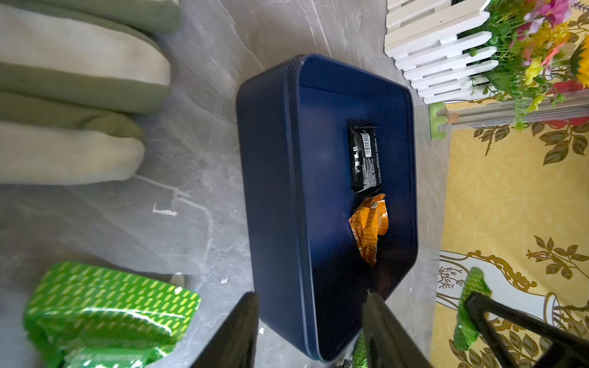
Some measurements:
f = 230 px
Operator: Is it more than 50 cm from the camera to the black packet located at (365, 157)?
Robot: no
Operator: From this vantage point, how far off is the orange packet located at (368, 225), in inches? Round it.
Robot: Looks like 10 in.
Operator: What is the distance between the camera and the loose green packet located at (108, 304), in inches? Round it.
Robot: 5 in, roughly.
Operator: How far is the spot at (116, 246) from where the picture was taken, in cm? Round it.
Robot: I'd estimate 12 cm.
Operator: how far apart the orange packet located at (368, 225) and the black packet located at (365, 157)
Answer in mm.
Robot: roughly 71 mm
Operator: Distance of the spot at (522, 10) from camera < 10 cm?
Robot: no
